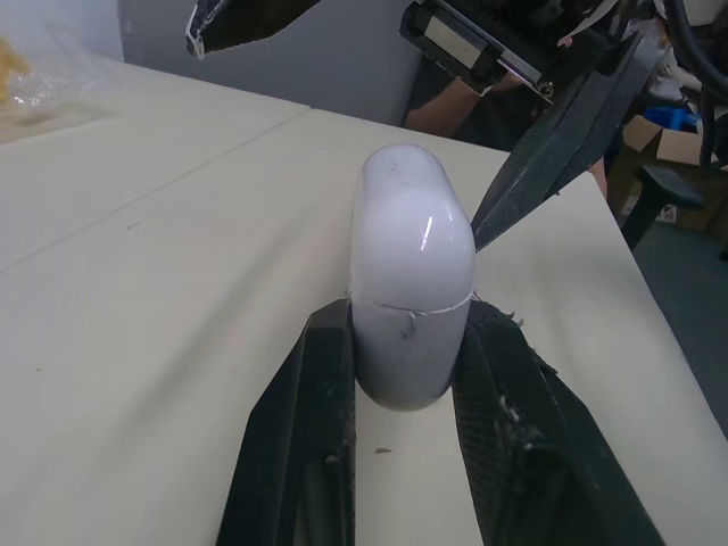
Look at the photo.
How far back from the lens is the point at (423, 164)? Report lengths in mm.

85mm

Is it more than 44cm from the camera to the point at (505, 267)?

no

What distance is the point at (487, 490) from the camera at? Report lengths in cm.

6.7cm

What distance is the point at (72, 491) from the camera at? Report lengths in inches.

6.0in

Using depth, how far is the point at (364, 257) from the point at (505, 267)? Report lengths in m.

0.277m

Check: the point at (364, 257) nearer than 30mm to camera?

no

